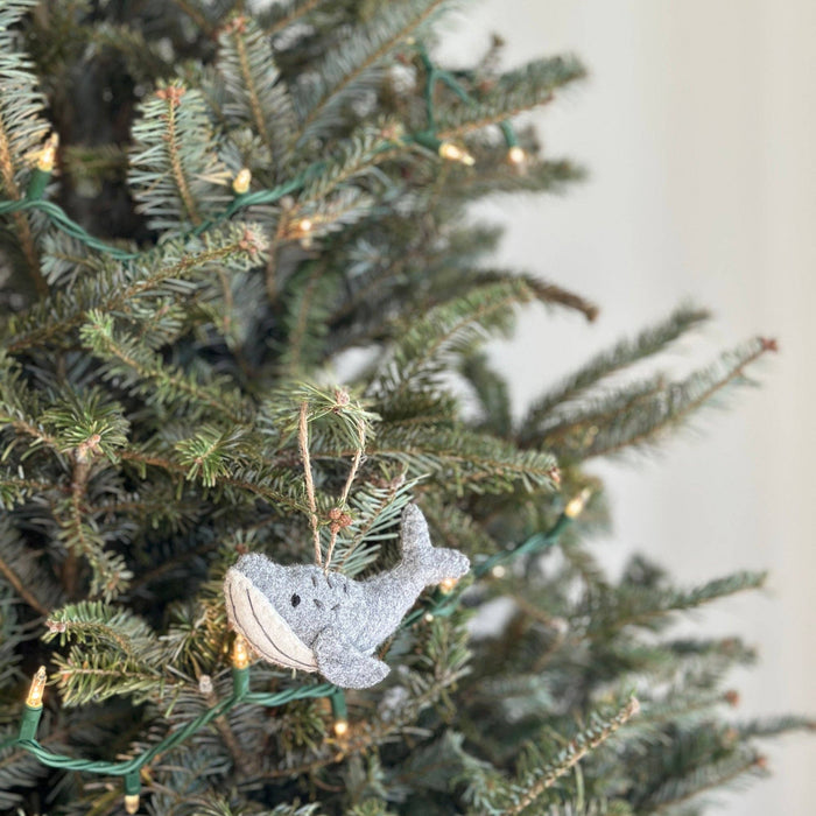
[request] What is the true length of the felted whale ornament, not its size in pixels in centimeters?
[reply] 10.0 cm
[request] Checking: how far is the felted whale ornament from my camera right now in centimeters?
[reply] 59.3 cm
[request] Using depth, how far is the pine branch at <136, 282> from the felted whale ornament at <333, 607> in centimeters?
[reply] 17.6 cm
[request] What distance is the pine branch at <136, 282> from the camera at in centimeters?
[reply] 64.4 cm
